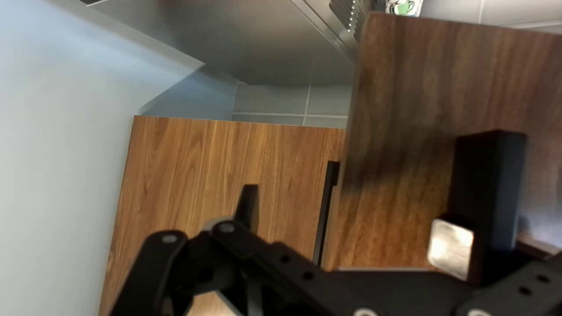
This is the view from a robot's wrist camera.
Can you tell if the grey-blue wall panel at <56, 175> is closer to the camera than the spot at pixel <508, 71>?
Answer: No.
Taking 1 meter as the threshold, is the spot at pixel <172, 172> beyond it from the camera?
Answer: No.
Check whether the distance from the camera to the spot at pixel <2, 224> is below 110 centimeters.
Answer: Yes.
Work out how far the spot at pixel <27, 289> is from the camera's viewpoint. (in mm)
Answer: 662 millimeters.
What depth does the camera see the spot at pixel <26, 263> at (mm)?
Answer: 654 millimeters.
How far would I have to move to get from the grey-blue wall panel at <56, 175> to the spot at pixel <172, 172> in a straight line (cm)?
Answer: 24.2 centimeters.
